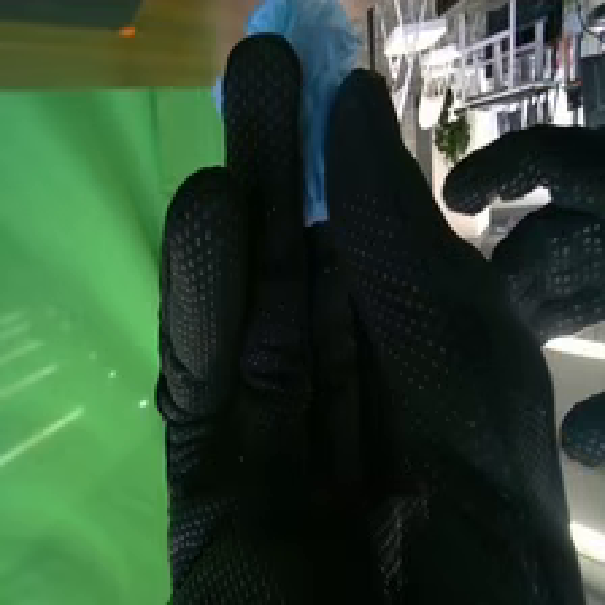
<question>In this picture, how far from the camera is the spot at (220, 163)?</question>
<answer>Roughly 1.353m</answer>
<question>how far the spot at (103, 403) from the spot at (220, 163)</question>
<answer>Roughly 0.701m</answer>
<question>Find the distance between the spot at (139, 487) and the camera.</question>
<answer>Roughly 1.172m</answer>
